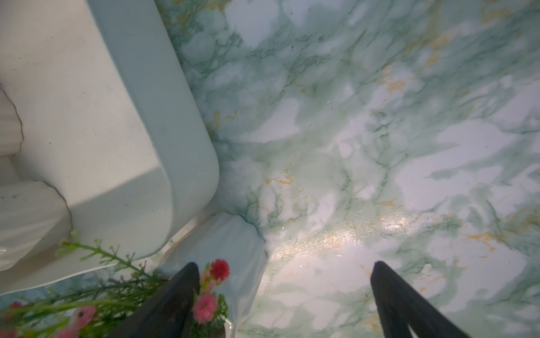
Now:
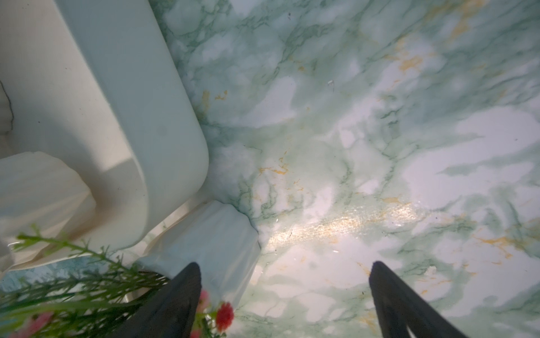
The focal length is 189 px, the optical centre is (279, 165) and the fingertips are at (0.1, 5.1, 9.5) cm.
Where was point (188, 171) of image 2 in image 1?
[203, 183]
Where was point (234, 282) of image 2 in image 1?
[246, 288]
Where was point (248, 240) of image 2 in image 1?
[256, 249]
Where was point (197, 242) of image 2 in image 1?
[211, 250]
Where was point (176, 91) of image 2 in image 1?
[190, 109]
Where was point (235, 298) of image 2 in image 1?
[246, 305]
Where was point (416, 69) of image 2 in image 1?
[401, 91]
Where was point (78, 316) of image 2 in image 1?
[112, 317]
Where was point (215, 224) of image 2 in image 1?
[226, 233]
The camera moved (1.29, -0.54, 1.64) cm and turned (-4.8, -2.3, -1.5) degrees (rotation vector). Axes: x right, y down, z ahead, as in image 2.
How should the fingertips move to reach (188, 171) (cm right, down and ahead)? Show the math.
Match in image 1: (203, 183)
Lens distortion: small
With the camera's turn undone = (203, 183) rotated by (4.8, 2.3, 1.5) degrees = (212, 165)
Parallax in x = 212 - 188 = 24 px
Pixels from centre = 212 - 279 = -67 px
Depth = (focal length * move right - pixels from centre * move ahead) / parallax = (189 * 1.29 - (-67) * 1.64) / 24 = (243.81 - (-109.88)) / 24 = 353.69 / 24 = 14.7 cm
Right of the camera = (x - centre x) * depth / focal length = (188 - 279) * 14.7 / 189 = -7.1 cm
Down from the camera = (y - centre y) * depth / focal length = (171 - 165) * 14.7 / 189 = 0.5 cm
From the fingertips = (right, down, depth) - fingertips = (-7.1, 0.5, 14.7) - (0.1, 5.1, 9.5) = (-7.2, -4.6, 5.2) cm
Would closing now pinch that exact spot? no
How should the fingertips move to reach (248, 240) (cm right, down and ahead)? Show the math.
Match in image 1: (256, 249)
Lens distortion: small, but non-square pixels can throw off triangulation
Estimated depth: about 17.8 cm
Right of the camera: about -2.9 cm
Down from the camera: about 6.6 cm
From the fingertips = (right, down, depth) - fingertips = (-2.9, 6.6, 17.8) - (0.1, 5.1, 9.5) = (-3.0, 1.5, 8.3) cm
Would closing now pinch that exact spot? no
